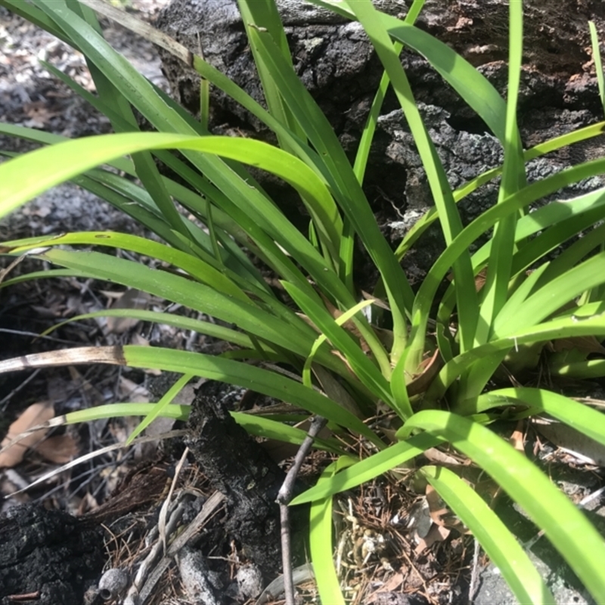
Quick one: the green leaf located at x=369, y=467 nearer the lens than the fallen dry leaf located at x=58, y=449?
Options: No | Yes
Yes

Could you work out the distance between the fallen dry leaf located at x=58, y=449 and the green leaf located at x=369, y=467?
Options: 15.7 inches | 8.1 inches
15.7 inches

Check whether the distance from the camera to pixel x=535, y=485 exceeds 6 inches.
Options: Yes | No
Yes

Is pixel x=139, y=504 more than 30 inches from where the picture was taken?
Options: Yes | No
No

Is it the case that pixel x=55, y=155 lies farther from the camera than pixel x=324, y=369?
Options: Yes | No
No

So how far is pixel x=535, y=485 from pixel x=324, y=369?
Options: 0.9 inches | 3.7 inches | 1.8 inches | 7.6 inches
7.6 inches

